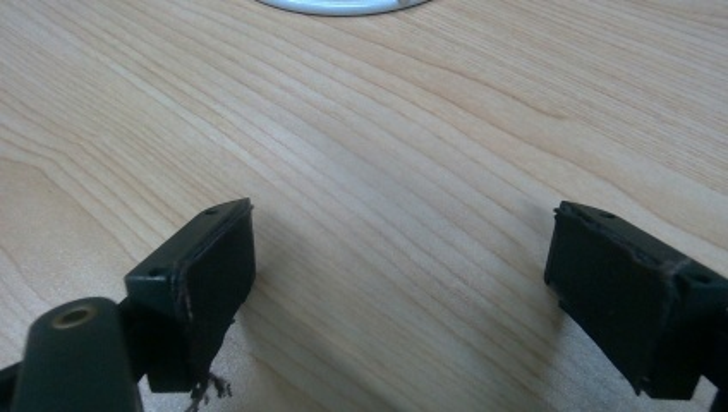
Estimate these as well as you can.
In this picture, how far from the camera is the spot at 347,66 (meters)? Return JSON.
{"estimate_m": 0.170}
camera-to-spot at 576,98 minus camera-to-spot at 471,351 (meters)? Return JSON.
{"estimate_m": 0.039}
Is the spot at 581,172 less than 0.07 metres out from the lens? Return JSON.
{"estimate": false}
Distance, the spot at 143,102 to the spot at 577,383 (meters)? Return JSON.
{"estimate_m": 0.200}
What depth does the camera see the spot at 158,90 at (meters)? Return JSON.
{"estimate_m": 0.169}
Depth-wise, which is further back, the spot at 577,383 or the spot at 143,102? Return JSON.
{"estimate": "spot at 143,102"}
